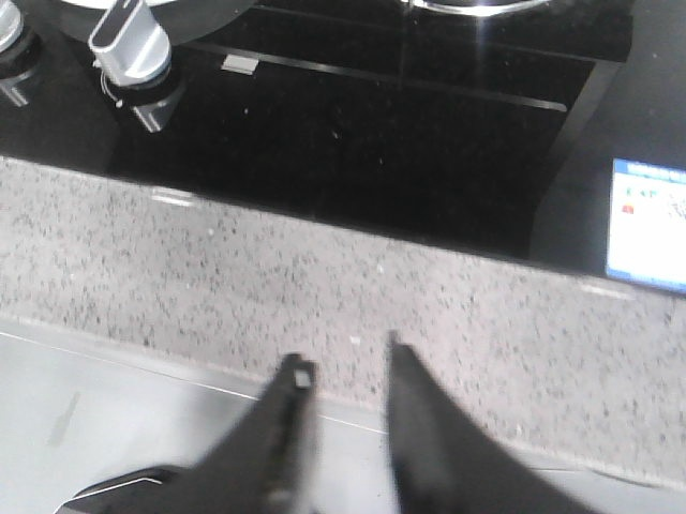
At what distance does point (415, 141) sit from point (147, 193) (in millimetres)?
148

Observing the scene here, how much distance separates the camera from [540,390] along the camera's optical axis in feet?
0.792

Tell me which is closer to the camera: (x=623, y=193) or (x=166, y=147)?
(x=623, y=193)

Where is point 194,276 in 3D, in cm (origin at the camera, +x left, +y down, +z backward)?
(7.4, 1.6, -26.9)

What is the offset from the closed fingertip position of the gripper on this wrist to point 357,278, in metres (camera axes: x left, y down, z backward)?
(-0.006, -0.015, -0.150)

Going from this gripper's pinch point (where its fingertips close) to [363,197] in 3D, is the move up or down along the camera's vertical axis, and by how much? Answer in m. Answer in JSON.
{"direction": "up", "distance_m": 0.057}

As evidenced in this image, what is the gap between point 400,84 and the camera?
303 mm

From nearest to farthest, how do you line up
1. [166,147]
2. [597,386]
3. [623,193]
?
1. [597,386]
2. [623,193]
3. [166,147]

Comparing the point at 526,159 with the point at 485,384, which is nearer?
the point at 485,384

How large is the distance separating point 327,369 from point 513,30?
225 mm

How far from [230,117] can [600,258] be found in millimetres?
208

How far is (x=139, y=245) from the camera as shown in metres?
0.277

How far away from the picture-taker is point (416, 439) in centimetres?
9.6

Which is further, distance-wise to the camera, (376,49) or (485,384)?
(376,49)

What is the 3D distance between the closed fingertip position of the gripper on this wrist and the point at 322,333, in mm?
141

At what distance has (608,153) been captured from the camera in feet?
0.918

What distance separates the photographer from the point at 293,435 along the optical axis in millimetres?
99

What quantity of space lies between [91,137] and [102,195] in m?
0.037

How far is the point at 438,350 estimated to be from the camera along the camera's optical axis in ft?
0.820

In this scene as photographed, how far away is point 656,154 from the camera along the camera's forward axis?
0.278 meters

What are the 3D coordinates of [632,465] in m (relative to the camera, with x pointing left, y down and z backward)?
(-0.126, 0.095, -0.229)

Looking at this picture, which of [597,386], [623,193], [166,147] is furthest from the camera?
[166,147]

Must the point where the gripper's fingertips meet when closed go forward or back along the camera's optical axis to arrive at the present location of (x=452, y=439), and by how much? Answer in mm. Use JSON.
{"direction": "back", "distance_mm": 34}

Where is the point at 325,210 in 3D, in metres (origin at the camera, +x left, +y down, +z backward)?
(0.008, -0.018, -0.276)

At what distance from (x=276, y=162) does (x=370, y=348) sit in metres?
0.112

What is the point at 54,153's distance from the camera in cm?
29.7

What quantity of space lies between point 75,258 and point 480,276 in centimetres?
20.7
